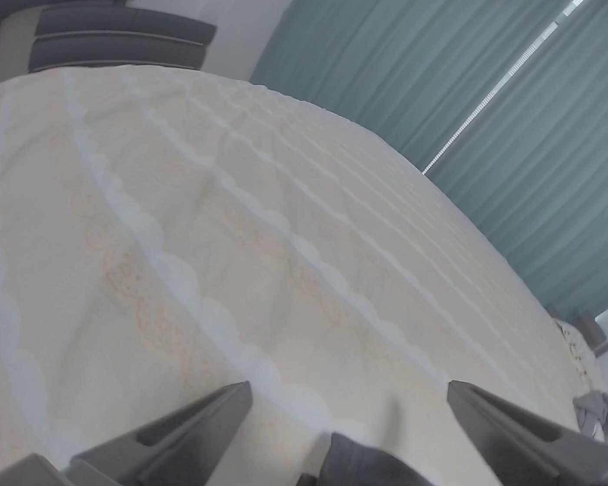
| distance camera to pixel (516, 154) | 97 centimeters |
| lens-to-pixel (323, 384) distance | 9 centimeters |
| est. distance pixel (323, 384) to pixel (171, 220) | 12 centimeters |
| shallower of pixel (538, 394) and pixel (490, 111) | Pixel (538, 394) |
| pixel (171, 220) camera distance | 12 centimeters |
| pixel (394, 181) camera distance | 47 centimeters |
| Euclidean distance pixel (394, 181) to pixel (538, 394) | 49 centimeters |
